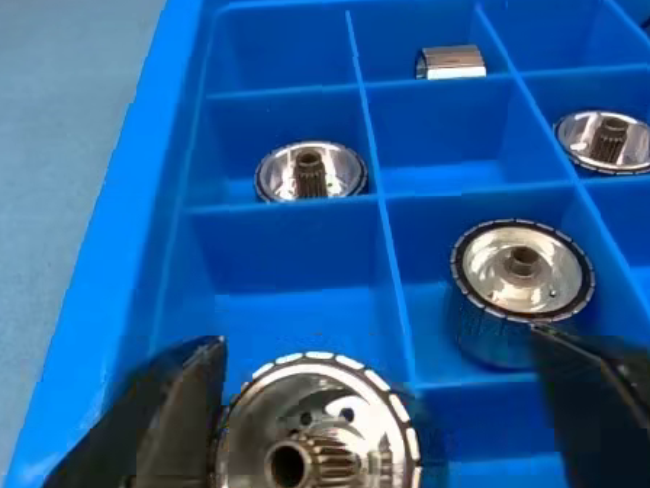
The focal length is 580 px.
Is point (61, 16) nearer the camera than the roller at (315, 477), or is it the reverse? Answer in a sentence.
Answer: For point (61, 16) versus the roller at (315, 477), closer to the camera is the roller at (315, 477).
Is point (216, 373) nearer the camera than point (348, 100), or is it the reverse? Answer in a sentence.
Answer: For point (216, 373) versus point (348, 100), closer to the camera is point (216, 373).
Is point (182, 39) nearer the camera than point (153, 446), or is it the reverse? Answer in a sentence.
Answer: For point (182, 39) versus point (153, 446), closer to the camera is point (153, 446).
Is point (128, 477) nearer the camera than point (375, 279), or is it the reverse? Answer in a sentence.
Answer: For point (128, 477) versus point (375, 279), closer to the camera is point (128, 477).
